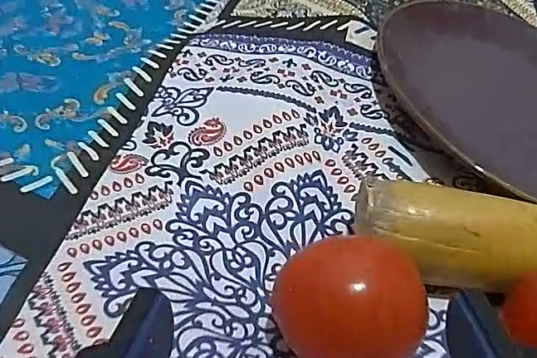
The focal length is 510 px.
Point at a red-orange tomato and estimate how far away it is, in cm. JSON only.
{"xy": [349, 298], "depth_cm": 13.7}
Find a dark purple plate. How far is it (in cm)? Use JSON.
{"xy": [506, 95], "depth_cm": 28.7}
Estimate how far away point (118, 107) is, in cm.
23.4
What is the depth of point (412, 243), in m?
0.172
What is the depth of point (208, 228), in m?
0.193
